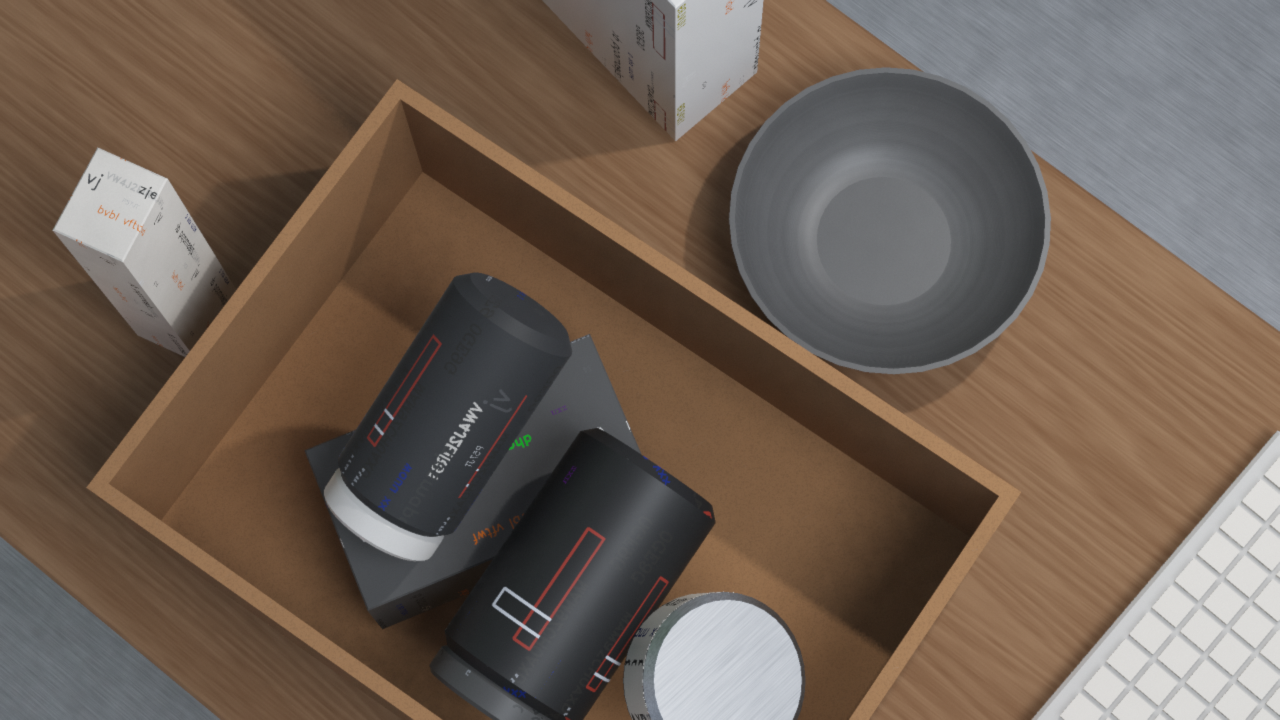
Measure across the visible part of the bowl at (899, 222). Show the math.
Actual span: about 17.2 cm
Opposite edges: (734, 181), (1045, 259)
Apparent span = sqrt((1045 - 734)^2 + (259 - 181)^2) = 321 px
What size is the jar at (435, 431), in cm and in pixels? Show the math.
Actual span: about 14.4 cm
Opposite edges: (364, 540), (526, 295)
Apparent span = sqrt((526 - 364)^2 + (540 - 295)^2) = 294 px
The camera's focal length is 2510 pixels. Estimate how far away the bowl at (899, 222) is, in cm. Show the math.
Distance = focal length * actual span / apparent span = 2510 * 17.2 / 321 = 134.5 cm
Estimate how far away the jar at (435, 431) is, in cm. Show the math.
Distance = focal length * actual span / apparent span = 2510 * 14.4 / 294 = 122.9 cm
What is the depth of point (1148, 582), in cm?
132.7
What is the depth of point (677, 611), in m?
1.201
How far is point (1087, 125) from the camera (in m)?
2.311
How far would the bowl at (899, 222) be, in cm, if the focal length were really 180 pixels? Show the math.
Distance = focal length * actual span / apparent span = 180 * 17.2 / 321 = 9.6 cm
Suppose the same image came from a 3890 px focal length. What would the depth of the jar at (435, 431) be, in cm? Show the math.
Distance = focal length * actual span / apparent span = 3890 * 14.4 / 294 = 190.5 cm
